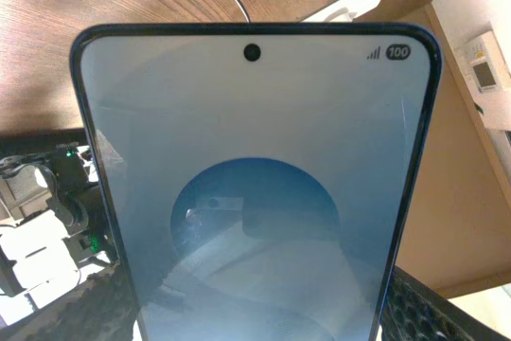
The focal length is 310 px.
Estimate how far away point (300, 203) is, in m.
0.074
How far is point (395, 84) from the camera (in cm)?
6.2
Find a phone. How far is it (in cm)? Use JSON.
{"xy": [257, 121], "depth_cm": 6.6}
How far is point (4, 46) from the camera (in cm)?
24.8
